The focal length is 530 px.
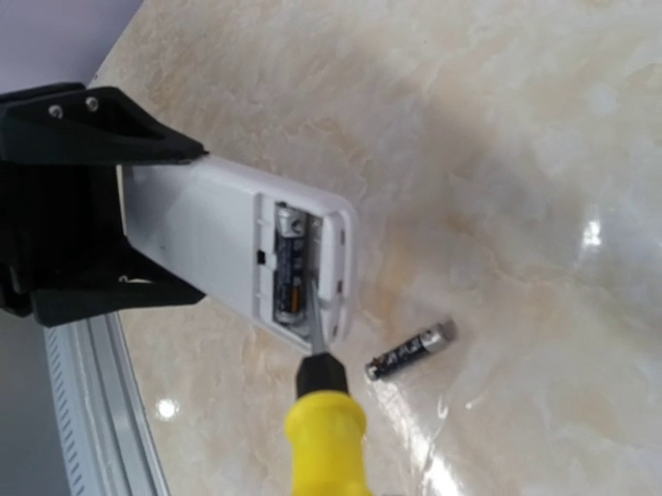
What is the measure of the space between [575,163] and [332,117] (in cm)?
15.3

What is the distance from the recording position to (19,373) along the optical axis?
53.6cm

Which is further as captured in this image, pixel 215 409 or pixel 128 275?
pixel 215 409

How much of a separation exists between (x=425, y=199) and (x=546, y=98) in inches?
2.94

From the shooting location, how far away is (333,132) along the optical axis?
12.26 inches

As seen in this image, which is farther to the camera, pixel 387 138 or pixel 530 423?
pixel 387 138

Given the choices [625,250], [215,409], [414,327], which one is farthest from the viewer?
[215,409]

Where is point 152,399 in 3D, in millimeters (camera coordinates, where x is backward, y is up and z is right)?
(-359, -108, -124)

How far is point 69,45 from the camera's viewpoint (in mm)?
645

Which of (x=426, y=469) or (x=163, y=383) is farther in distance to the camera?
(x=163, y=383)

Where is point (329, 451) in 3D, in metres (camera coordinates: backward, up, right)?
(-0.101, -0.040, 0.001)

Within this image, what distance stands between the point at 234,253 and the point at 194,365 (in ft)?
0.587

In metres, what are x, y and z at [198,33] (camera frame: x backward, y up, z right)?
(-0.472, 0.204, -0.121)

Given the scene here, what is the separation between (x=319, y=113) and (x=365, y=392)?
0.570ft

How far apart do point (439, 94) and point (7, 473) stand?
563mm

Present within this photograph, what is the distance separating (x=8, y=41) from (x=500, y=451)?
72.1 cm

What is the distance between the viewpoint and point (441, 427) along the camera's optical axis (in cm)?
21.8

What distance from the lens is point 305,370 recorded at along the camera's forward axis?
13.0 cm

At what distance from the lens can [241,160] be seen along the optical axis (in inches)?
14.36

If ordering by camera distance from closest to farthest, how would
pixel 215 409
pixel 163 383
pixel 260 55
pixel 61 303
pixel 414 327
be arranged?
pixel 61 303 → pixel 414 327 → pixel 215 409 → pixel 163 383 → pixel 260 55

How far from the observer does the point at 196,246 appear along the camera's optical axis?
19.8 cm

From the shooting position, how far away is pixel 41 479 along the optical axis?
1.447ft

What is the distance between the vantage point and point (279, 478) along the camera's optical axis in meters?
0.267
